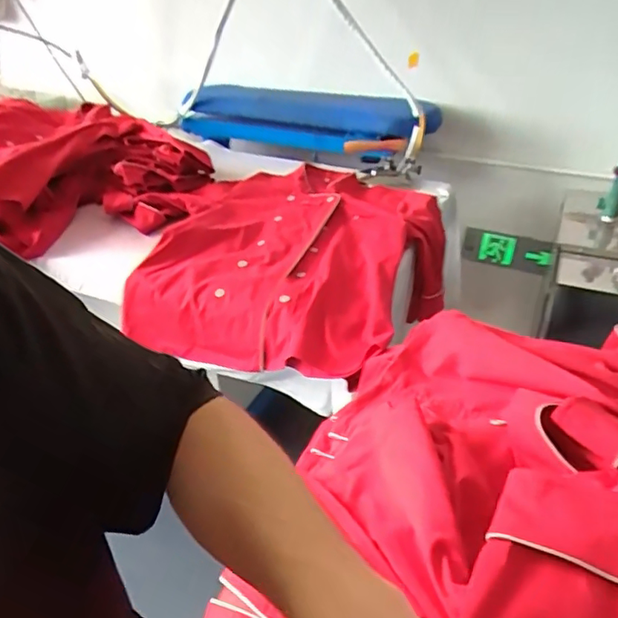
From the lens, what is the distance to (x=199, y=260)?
1180mm

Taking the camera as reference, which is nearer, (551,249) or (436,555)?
(436,555)

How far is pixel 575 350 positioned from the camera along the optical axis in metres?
0.709

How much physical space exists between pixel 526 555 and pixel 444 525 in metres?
0.070

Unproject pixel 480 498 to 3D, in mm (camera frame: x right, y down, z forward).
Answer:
(153, 169, 481)

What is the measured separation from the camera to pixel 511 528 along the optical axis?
0.413m

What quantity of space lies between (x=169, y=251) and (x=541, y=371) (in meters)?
0.800

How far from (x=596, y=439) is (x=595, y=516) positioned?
0.125m

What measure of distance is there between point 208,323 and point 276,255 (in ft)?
0.774

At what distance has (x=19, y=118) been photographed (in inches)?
61.53

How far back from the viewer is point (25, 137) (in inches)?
58.16

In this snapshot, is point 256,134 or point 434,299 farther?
point 256,134

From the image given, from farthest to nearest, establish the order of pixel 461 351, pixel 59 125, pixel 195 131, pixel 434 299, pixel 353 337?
pixel 195 131
pixel 59 125
pixel 434 299
pixel 353 337
pixel 461 351

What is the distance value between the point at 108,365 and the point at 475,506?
34.4cm

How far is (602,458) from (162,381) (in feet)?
1.342

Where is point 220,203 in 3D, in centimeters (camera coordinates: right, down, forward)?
(-21.7, -25.6, 131.9)

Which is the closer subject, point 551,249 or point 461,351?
point 461,351

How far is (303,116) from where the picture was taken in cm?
156.4

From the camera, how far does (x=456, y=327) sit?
748 mm

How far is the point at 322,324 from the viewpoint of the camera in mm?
967

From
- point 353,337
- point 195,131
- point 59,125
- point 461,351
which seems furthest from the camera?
point 195,131

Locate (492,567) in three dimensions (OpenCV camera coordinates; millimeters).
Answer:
(137, 193, 404)

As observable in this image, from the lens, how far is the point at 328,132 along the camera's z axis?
60.60 inches
